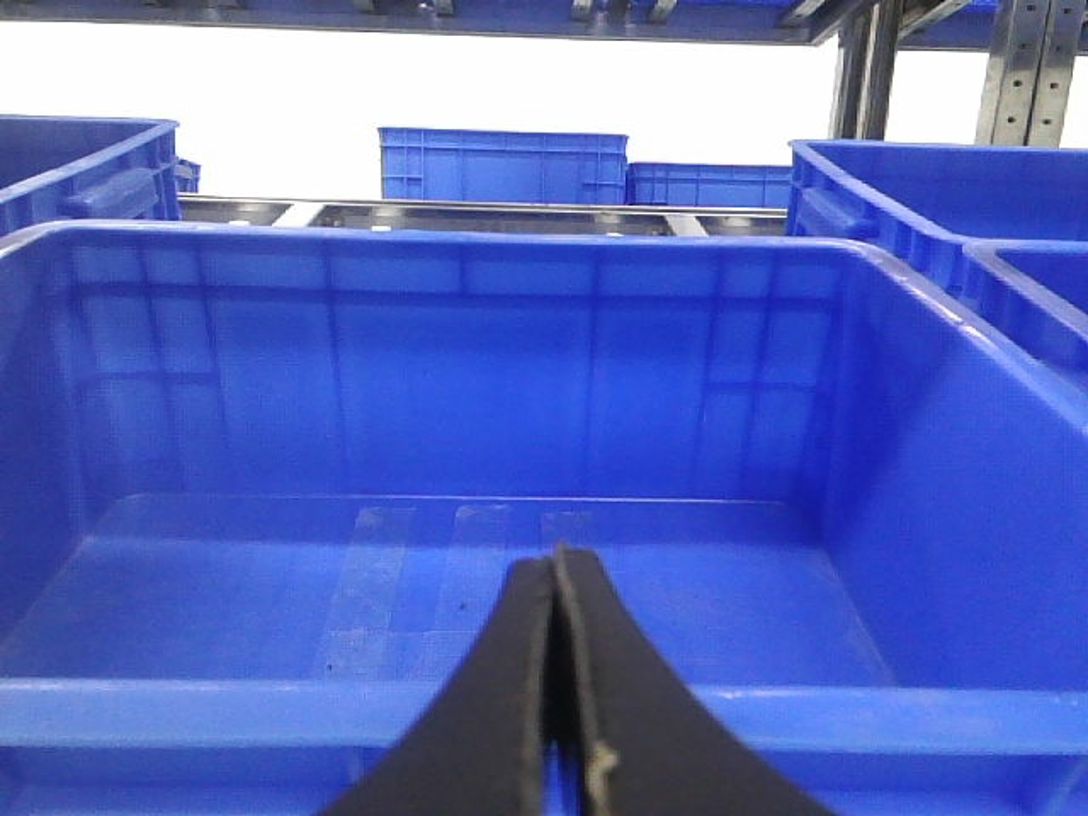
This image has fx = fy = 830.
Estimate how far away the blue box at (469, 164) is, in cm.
112.2
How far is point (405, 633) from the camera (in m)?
0.369
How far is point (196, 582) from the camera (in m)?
0.400
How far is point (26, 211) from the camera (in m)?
0.466
